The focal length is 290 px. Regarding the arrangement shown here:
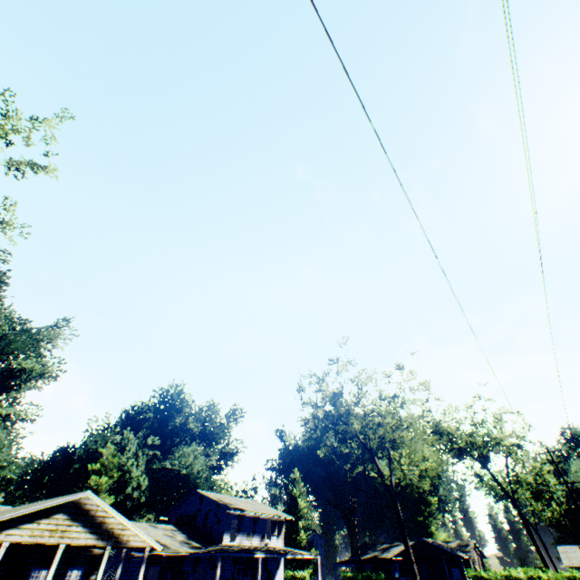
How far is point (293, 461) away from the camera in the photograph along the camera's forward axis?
255 feet

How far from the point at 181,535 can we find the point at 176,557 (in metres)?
3.61

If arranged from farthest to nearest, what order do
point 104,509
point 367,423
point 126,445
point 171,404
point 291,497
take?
point 291,497
point 171,404
point 126,445
point 367,423
point 104,509

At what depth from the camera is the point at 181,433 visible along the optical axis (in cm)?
5331

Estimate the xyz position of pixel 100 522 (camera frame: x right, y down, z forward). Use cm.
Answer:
(-1084, 1328, 1656)

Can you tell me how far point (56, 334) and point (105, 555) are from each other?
3969cm

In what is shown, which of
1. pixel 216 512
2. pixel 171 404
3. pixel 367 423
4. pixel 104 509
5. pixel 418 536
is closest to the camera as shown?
pixel 104 509

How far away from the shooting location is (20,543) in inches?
571

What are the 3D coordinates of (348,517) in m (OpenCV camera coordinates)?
(15.27, 59.53, 75.75)

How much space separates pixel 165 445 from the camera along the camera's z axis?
5038 centimetres

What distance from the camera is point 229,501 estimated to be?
3381cm

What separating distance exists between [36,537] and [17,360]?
34.9 m

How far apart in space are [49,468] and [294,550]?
3967 centimetres

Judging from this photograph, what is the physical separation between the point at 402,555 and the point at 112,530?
167ft

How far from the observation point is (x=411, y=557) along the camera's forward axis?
26.8 metres

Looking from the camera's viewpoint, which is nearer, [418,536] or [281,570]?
[281,570]

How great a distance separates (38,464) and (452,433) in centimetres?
6874

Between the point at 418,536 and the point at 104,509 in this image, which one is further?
the point at 418,536

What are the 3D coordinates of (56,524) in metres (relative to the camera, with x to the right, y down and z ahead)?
(-12.17, 12.22, 15.12)

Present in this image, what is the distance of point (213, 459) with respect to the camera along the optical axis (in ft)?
156

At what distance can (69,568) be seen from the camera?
1828 centimetres

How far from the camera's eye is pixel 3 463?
2426 inches
